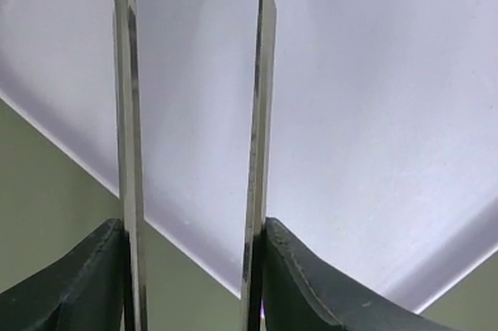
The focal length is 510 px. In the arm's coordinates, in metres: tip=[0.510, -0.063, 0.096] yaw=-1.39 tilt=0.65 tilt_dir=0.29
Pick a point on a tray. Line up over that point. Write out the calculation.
Tray: pixel (433, 119)
Going straight down, the gripper lands at: (207, 176)
Error right in the picture ~ 0.089 m
Error up in the picture ~ 0.025 m
Picture right, in the arm's axes = (cos(yaw), sin(yaw)) = (cos(-1.39), sin(-1.39)) = (0.180, -0.984)
Picture up, in the arm's axes = (-sin(yaw), cos(yaw)) = (0.984, 0.180)
Move = error right * picture right + error up * picture up = 0.089 * (0.180, -0.984) + 0.025 * (0.984, 0.180) = (0.041, -0.083) m
Goal = tip + move = (0.510, -0.063) + (0.041, -0.083) = (0.551, -0.146) m
Distance to move = sqrt(0.041**2 + (-0.083)**2) = 0.093 m
Lined up already (within 0.02 m)? 0.093 >= 0.02, so no
